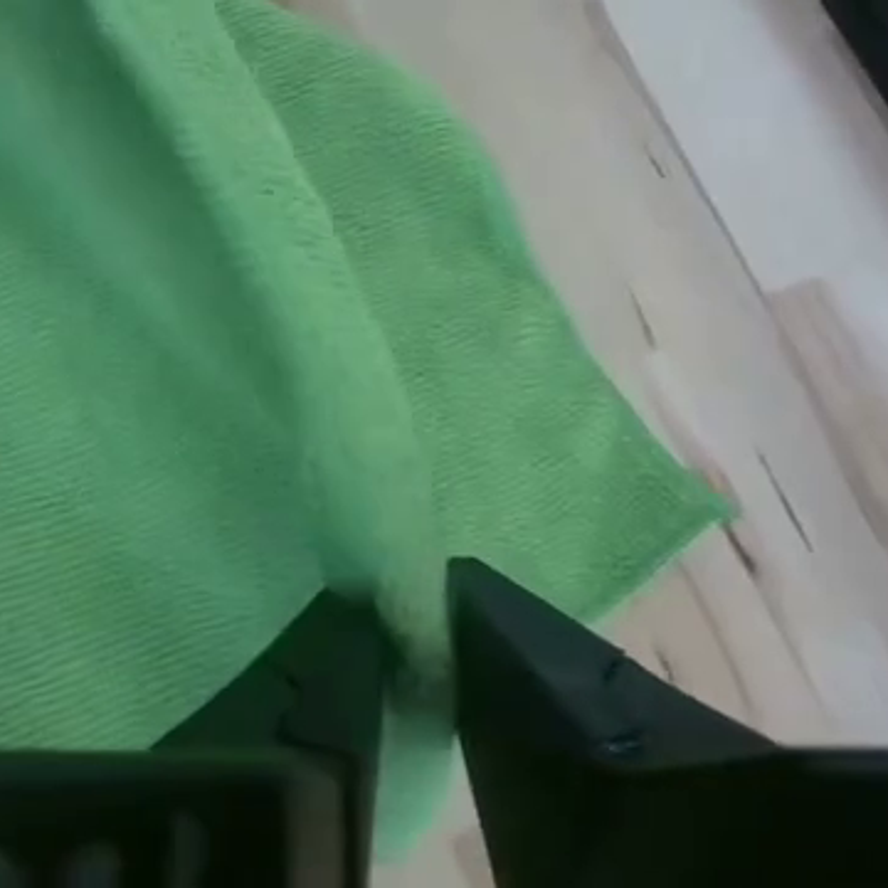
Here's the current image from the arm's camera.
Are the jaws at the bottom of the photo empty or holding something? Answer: holding something
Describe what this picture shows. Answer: A black gripper pinches a fold of a green cloth that lies on a light wooden surface.
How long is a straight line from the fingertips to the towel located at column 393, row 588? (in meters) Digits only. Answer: 0.018
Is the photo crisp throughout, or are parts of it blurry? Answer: parts are blurry
